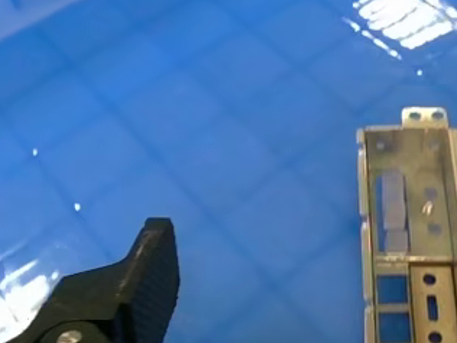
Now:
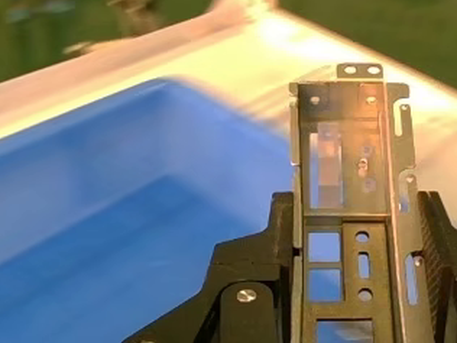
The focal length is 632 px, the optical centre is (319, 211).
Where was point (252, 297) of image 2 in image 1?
on the gripper
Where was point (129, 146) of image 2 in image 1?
out of view
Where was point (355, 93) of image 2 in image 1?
moved
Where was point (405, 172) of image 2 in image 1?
moved
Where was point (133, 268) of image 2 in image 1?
out of view
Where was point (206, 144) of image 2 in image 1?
out of view
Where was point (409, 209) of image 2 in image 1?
moved
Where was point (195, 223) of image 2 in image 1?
out of view
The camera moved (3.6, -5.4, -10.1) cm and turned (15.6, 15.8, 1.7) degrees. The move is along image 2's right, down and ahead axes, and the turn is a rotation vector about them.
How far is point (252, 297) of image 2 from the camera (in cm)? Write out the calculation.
Match in image 1: it moves with the camera, so can't triangulate
Depth by eye ≈ 11.7 cm
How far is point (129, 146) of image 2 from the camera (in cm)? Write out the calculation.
Match in image 1: out of view, so can't triangulate
Depth by eye ≈ 40.4 cm
